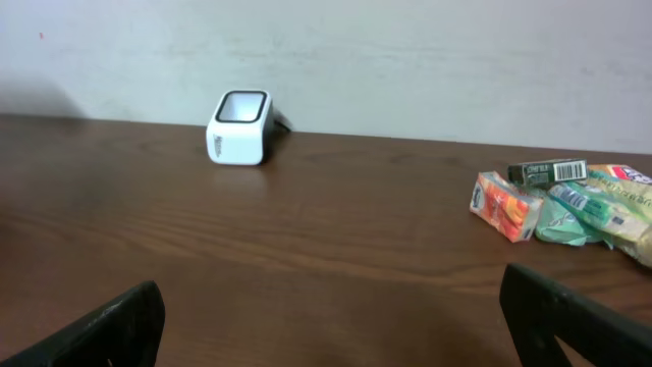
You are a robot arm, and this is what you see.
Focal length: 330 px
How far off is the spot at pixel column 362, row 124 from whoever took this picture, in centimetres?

61.0 centimetres

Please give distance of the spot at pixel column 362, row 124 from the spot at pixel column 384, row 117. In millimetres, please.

43 millimetres

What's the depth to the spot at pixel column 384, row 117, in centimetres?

59.6 centimetres

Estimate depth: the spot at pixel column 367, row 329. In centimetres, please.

27.2 centimetres

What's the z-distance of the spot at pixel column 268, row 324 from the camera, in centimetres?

27.8 centimetres

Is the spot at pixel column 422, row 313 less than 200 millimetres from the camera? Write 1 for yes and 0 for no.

0

